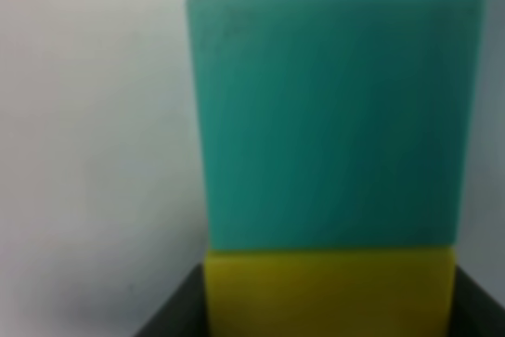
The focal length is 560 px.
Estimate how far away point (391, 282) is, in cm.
10.1
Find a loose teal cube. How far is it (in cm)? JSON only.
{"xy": [334, 108], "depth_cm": 8.7}
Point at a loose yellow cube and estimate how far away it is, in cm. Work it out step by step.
Pixel: (330, 303)
Edge pixels: (208, 307), (450, 307)
Size in the image = 450 - 208 = 242 px
True size: about 4.5 cm
Distance from the camera = focal length * true size / size in the image = 560 * 4.5 / 242 = 10.4 cm
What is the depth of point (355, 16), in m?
0.081
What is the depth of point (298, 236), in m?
0.097
